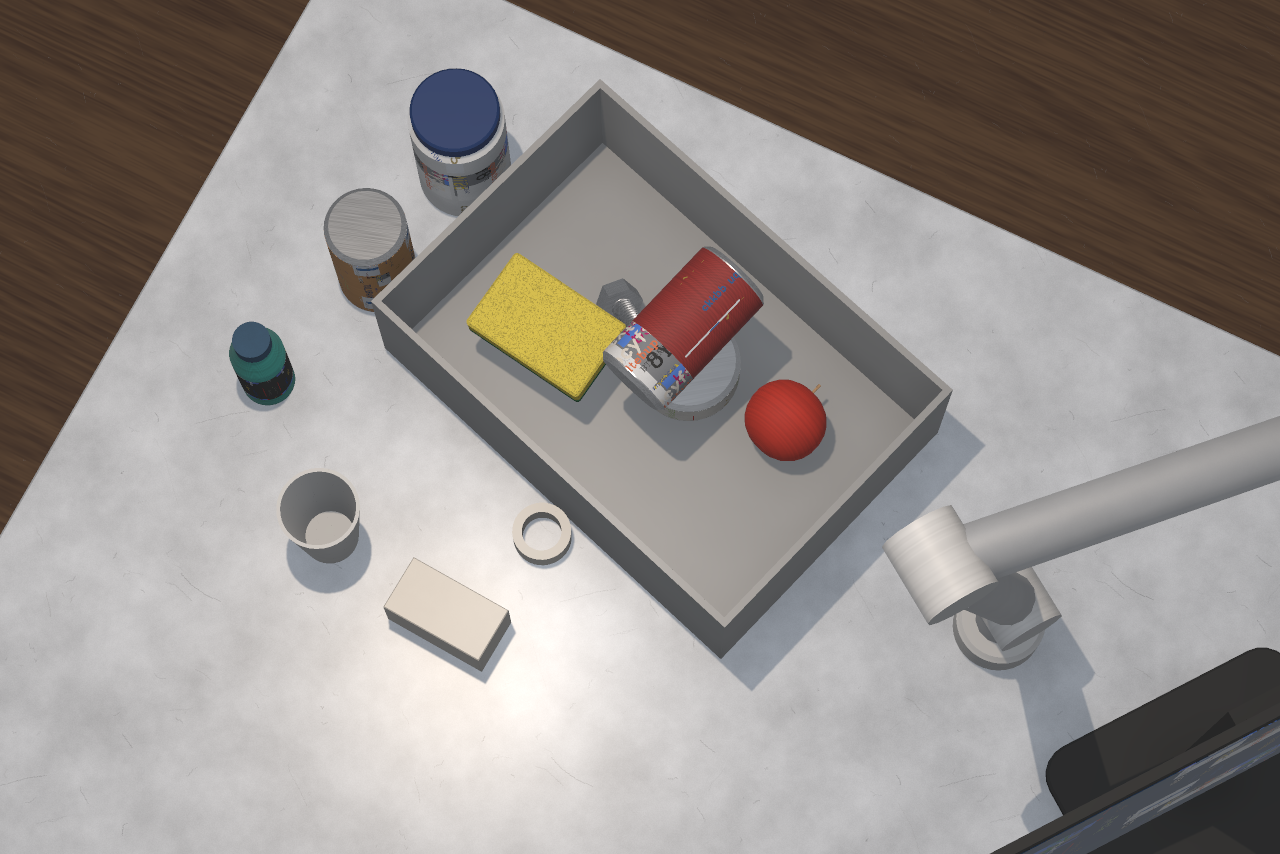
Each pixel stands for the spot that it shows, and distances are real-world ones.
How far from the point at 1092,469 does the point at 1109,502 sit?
0.45 metres

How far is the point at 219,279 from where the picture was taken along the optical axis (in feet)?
7.67

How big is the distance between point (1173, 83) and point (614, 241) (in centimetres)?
104.4

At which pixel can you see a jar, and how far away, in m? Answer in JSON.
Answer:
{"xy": [457, 137], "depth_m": 2.218}

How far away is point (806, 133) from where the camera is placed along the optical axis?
3.14 meters

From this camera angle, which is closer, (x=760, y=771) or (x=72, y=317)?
(x=760, y=771)

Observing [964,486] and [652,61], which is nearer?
[964,486]

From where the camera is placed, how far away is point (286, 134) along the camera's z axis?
2375 mm

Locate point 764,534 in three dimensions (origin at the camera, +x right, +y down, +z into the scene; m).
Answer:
(0.101, 0.087, 2.273)

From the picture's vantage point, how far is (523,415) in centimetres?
230.2

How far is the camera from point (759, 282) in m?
2.33

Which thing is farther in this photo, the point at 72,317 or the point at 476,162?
the point at 72,317

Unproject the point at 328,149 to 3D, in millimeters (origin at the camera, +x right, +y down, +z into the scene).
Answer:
(-263, -234, 2372)

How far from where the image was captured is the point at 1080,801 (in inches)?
86.81

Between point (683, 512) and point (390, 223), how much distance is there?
1.089 ft

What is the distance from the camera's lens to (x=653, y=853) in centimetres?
220.5

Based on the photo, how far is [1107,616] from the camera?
225.7 centimetres

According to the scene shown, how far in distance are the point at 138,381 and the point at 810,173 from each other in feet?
1.92
